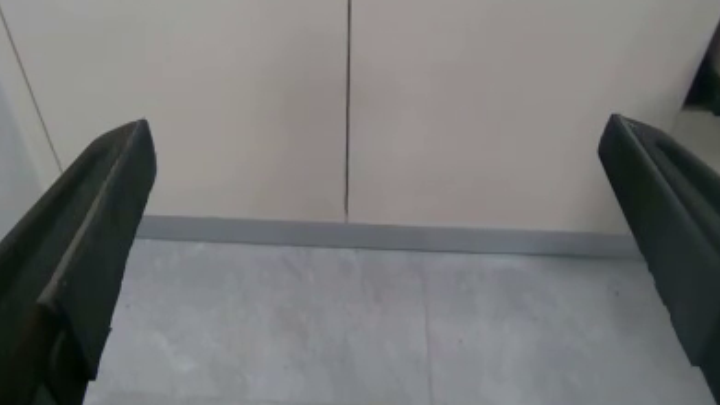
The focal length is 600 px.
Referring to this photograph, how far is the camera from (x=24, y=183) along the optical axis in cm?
82.0

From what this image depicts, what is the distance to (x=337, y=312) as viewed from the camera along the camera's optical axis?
954mm

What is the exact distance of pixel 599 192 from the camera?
2.826 feet

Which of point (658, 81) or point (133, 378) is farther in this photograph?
point (133, 378)

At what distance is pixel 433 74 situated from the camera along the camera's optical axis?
2.415 feet

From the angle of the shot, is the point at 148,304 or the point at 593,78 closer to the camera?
the point at 593,78

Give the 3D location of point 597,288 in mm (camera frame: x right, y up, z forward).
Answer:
(380, -137, 989)

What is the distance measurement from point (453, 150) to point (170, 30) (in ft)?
1.29

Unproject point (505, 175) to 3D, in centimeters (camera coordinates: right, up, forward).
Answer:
(20.2, 3.7, 84.8)

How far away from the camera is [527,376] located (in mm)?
887

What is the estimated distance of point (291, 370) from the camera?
88.3 centimetres

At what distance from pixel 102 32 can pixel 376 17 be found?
0.33m

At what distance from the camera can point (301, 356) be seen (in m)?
0.90

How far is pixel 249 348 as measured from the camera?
2.964ft

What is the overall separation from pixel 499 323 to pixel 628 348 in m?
0.19

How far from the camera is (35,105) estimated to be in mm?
768

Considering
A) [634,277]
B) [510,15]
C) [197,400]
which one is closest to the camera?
[510,15]

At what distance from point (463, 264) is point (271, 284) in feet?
1.04

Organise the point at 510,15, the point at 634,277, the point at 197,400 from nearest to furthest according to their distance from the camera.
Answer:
the point at 510,15
the point at 197,400
the point at 634,277

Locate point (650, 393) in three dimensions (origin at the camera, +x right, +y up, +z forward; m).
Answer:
(0.408, -0.267, 0.873)

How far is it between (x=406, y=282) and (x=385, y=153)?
26.3cm

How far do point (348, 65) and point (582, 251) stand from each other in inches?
21.41

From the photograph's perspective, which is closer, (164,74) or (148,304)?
(164,74)
